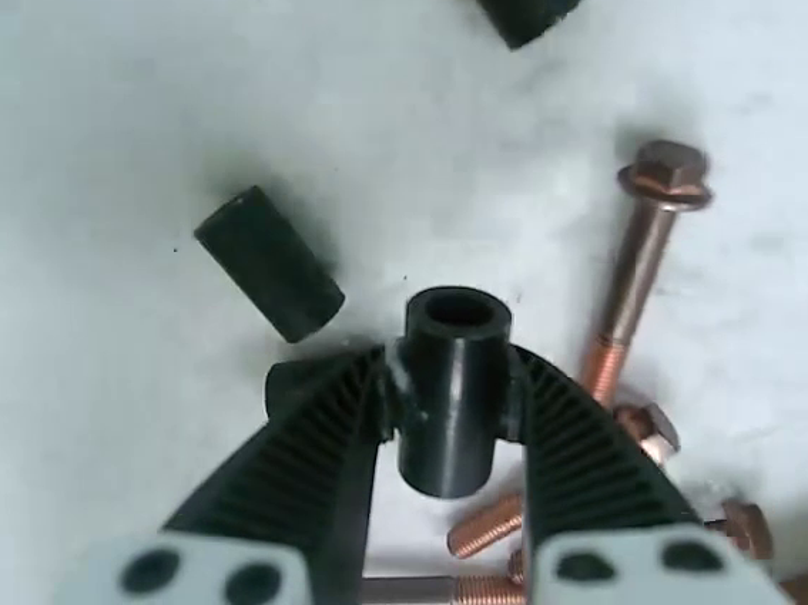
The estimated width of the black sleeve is 22 millimeters.
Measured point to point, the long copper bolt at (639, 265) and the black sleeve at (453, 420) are 57 millimeters apart.
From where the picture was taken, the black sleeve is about 119 millimeters away.
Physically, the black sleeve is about 42 millimeters in length.
